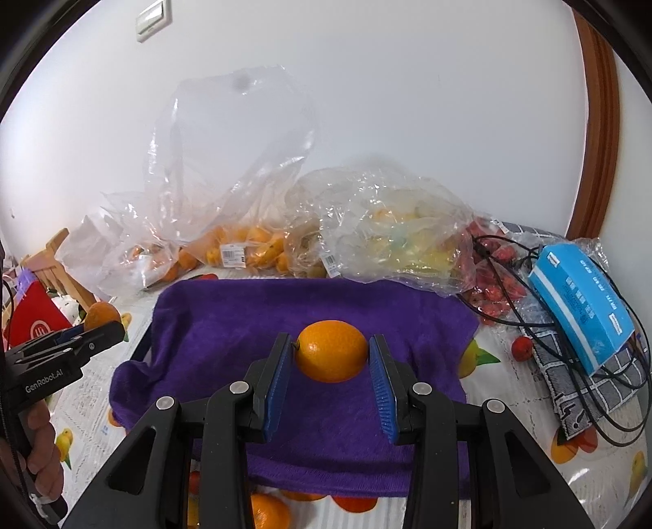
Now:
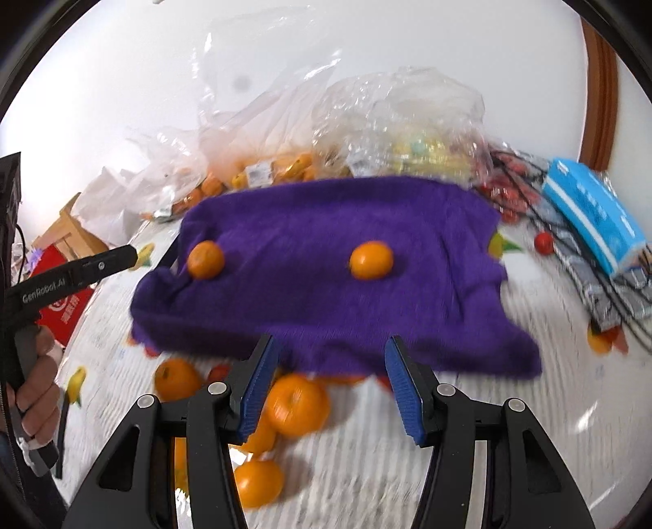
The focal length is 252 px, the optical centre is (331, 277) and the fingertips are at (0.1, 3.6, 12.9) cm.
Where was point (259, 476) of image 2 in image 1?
out of view
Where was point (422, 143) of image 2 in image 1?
[401, 247]
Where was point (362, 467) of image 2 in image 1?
out of view
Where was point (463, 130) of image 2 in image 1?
[447, 237]
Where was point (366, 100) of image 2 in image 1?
[343, 198]
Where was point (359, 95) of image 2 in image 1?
[336, 191]
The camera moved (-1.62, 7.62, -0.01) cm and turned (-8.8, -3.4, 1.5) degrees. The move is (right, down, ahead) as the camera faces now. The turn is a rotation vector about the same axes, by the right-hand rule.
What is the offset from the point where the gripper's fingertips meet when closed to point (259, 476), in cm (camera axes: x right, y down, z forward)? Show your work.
Match in image 1: out of view, so can't triangulate
Depth ≈ 10.8 cm
Right of the camera ≈ -4.2 cm
Down from the camera ≈ 11.7 cm
From the fingertips = (right, down, depth) - fingertips = (-4.2, 11.7, 10.8) - (0.1, 3.6, 12.9) = (-4.3, 8.1, -2.1) cm
Between the fingers? no
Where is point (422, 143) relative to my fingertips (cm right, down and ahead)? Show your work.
Match in image 1: (401, 247)
Lens distortion: too large to triangulate
Depth ≈ 23.7 cm
Right of the camera ≈ 10.2 cm
Down from the camera ≈ -14.8 cm
From the fingertips = (right, down, depth) - fingertips = (10.2, -14.8, 23.7) - (0.1, 3.6, 12.9) = (10.1, -18.4, 10.8) cm
Between the fingers? no
